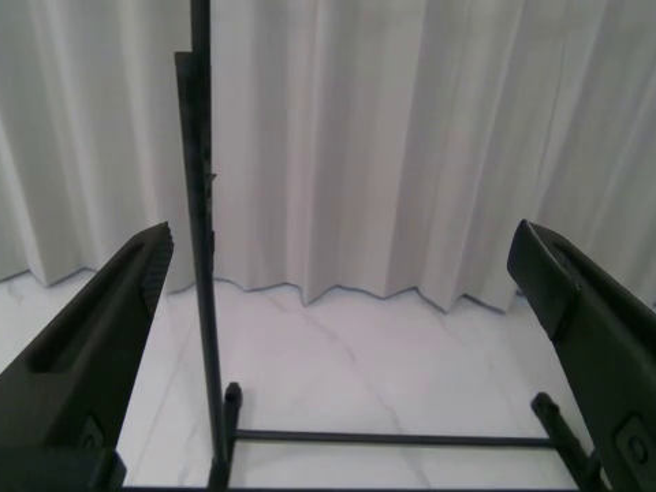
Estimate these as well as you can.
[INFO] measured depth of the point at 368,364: 111.5 cm.
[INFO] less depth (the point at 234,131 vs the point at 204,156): The point at 204,156.
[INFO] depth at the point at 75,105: 107.8 cm.
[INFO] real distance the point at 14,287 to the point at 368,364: 104.3 cm.
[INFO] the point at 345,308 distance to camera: 130.7 cm.
